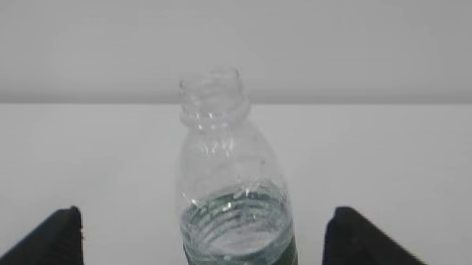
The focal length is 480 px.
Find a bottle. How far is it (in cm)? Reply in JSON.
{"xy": [234, 201], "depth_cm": 24.9}
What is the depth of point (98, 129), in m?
0.581
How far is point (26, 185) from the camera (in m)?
0.498
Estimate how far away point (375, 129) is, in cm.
47.3
